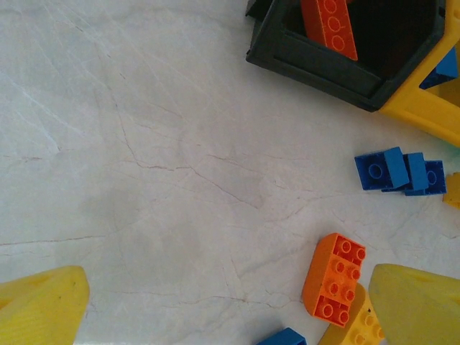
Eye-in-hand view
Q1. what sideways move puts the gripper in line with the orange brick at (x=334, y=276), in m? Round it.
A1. Right by 0.08 metres.

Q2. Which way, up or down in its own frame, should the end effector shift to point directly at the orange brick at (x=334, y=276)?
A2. Down.

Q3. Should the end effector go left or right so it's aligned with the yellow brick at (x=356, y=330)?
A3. Right.

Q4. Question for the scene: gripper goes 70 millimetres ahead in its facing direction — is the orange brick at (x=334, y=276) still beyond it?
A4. Yes.

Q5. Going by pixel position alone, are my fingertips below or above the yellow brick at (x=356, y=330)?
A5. Above.

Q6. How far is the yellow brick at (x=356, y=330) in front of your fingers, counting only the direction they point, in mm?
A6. 70 millimetres.

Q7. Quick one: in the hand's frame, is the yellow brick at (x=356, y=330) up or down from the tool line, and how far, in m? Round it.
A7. Down by 0.13 metres.

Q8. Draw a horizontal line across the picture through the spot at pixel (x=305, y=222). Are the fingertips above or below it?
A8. Below.

